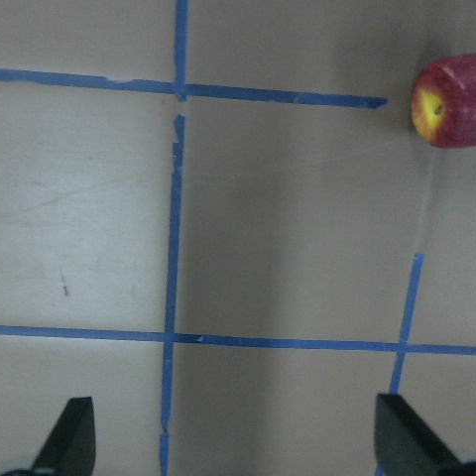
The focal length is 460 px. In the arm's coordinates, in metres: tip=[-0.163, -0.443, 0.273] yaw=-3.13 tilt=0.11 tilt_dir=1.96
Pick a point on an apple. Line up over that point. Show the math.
Apple: at (461, 98)
Going straight down, the gripper lands at: (198, 236)
Gap right in the picture ≈ 0.203 m
Gap up in the picture ≈ 0.118 m
Picture right, in the arm's axes = (cos(yaw), sin(yaw)) = (cos(-3.13), sin(-3.13)) = (-1.000, -0.012)
Picture up, in the arm's axes = (-sin(yaw), cos(yaw)) = (0.012, -1.000)
Move = gap right * picture right + gap up * picture up = 0.203 * (-1.000, -0.012) + 0.118 * (0.012, -1.000) = (-0.202, -0.120) m
New position = tip + move = (-0.163, -0.443) + (-0.202, -0.120) = (-0.365, -0.563) m
Distance to move = sqrt((-0.202)^2 + (-0.120)^2) = 0.235 m
Lined up before the move (within 0.02 m)? 0.235 >= 0.02, so no
